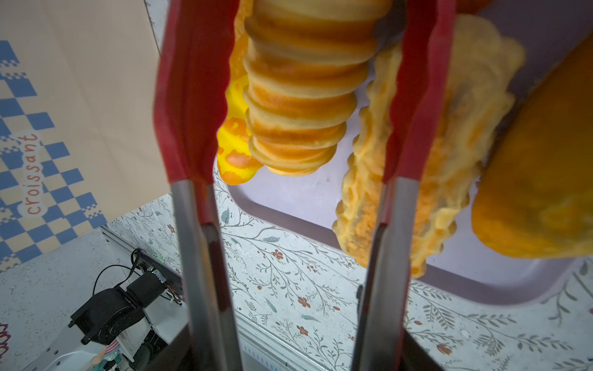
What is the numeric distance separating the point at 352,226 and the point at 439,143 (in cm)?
6.7

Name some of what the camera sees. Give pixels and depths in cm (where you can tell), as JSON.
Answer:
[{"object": "ridged roll", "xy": [301, 80], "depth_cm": 9.7}, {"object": "braided pastry", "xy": [449, 144], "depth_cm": 9.6}, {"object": "orange loaf", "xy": [545, 176]}]

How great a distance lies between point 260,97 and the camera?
11.0cm

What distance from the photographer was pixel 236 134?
0.533 ft

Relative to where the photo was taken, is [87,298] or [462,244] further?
[87,298]

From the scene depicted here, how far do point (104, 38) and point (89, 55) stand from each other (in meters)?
0.021

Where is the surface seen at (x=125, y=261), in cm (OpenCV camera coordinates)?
(-53.6, 23.9, 65.3)

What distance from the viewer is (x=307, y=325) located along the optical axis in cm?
29.6

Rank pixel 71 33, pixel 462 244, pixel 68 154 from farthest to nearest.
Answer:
pixel 68 154, pixel 71 33, pixel 462 244

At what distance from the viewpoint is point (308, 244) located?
231 mm

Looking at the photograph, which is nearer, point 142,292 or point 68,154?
point 68,154

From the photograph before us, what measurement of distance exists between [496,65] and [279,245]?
0.765ft

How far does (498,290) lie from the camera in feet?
0.485

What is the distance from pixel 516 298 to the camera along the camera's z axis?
140mm

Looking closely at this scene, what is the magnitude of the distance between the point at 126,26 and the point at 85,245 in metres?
0.709

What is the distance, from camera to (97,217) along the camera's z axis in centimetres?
23.0

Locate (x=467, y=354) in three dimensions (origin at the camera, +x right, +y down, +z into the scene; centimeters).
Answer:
(15.8, 14.9, 18.8)

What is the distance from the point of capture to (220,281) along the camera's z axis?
0.062 meters
